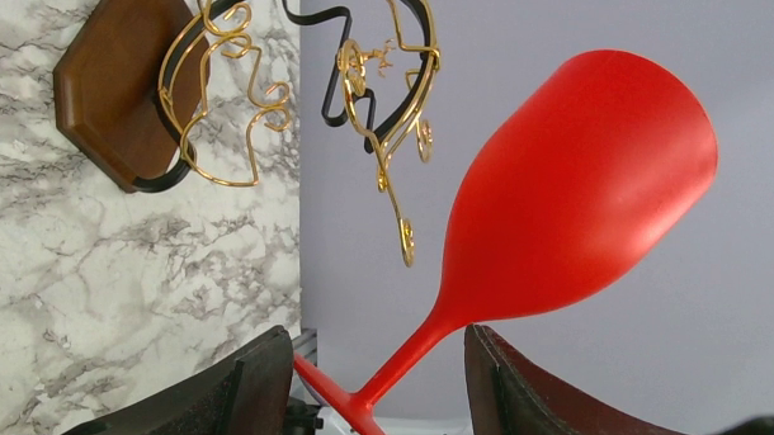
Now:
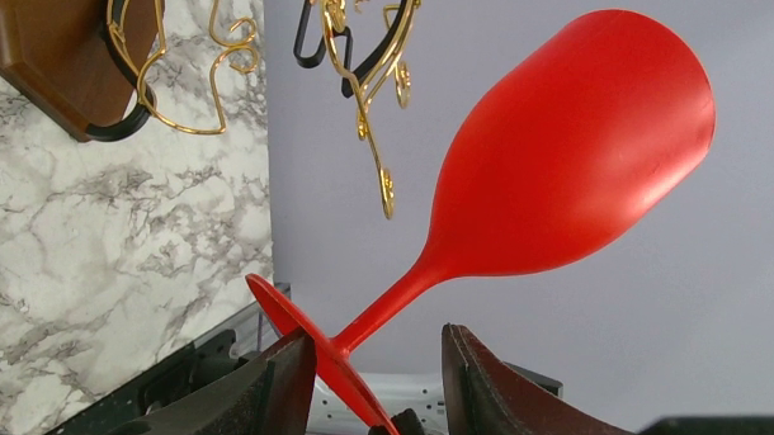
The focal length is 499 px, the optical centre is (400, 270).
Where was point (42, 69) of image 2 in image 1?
[99, 129]
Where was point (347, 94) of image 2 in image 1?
[368, 150]
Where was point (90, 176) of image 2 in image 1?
[134, 224]
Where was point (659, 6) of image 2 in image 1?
[676, 65]
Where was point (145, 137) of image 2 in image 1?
[185, 189]
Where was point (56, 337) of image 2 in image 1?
[93, 373]
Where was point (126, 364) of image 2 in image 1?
hidden
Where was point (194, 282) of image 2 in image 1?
[224, 325]
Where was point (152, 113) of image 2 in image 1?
[192, 167]
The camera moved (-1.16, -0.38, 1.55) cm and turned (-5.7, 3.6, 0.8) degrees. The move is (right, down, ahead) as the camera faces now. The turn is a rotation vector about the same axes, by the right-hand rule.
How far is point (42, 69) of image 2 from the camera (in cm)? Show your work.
In image 1: (99, 129)
Lens distortion: small
Corrected for the turn = (99, 129) rotated by (5.7, -3.6, -0.8) degrees = (40, 71)
Parallax in x = 40 − 42 = -2 px, too small to triangulate
Depth by eye ≈ 37.6 cm
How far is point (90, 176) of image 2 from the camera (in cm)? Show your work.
In image 1: (134, 224)
Lens distortion: small
Corrected for the turn = (134, 224) rotated by (5.7, -3.6, -0.8) degrees = (87, 175)
Parallax in x = 87 − 90 = -3 px, too small to triangulate
Depth by eye ≈ 44.9 cm
